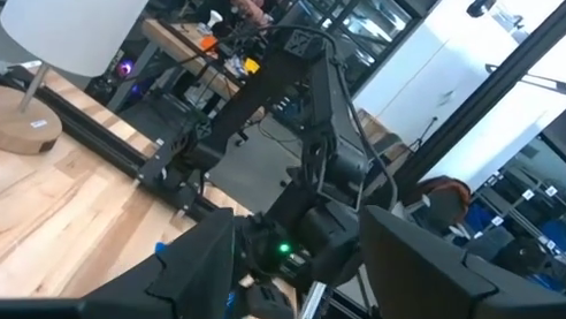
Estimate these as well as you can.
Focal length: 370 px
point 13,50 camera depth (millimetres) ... 2537
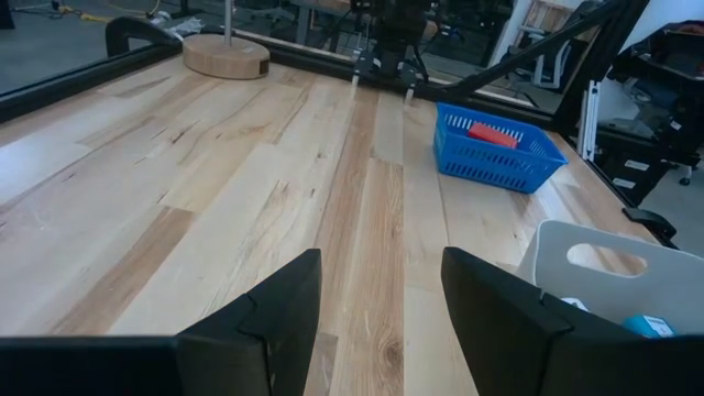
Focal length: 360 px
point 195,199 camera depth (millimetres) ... 317
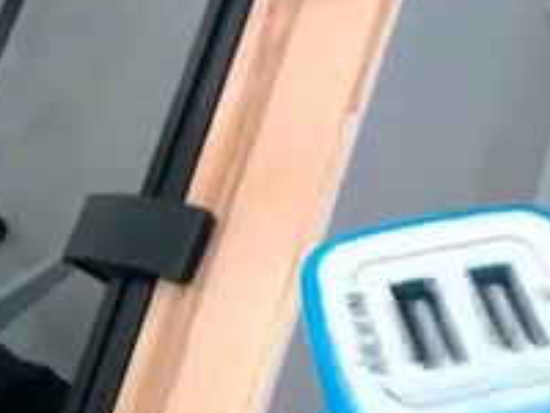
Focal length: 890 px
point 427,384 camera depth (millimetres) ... 85
